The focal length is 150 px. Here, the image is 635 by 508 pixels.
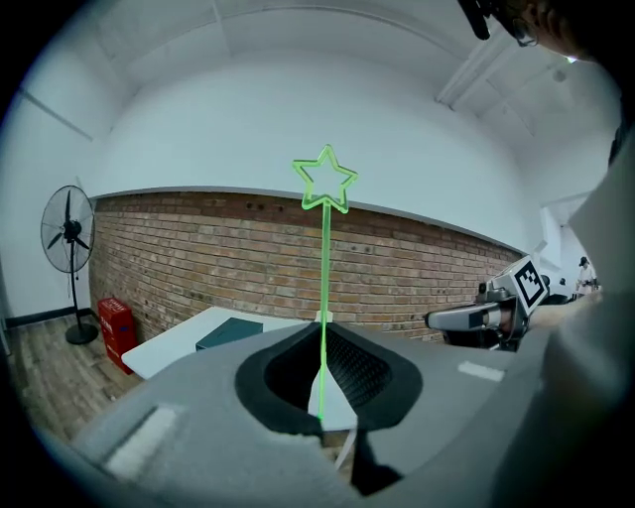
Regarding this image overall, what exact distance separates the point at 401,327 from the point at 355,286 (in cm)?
45.6

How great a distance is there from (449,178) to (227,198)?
4.894 feet

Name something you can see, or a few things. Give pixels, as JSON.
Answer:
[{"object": "thin green star stick", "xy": [325, 288]}]

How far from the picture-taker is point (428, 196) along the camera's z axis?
0.76 metres

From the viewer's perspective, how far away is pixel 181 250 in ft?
2.55

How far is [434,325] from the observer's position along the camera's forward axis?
17.1cm

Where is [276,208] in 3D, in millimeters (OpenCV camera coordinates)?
(-244, -253, 833)

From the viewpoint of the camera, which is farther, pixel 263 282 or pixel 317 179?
pixel 263 282

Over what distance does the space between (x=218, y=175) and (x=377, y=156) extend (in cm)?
89.4

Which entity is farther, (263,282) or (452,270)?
(452,270)

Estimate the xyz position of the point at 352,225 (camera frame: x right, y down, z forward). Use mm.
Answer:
(202, -157, 864)

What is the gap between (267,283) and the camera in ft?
2.67

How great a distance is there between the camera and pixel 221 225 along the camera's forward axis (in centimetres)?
80.5

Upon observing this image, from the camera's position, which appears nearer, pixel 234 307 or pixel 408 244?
pixel 234 307

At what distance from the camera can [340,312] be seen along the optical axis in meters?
0.84

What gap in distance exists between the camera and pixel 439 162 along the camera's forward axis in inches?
30.76

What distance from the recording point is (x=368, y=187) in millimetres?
733

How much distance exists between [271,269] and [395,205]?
77.1 centimetres
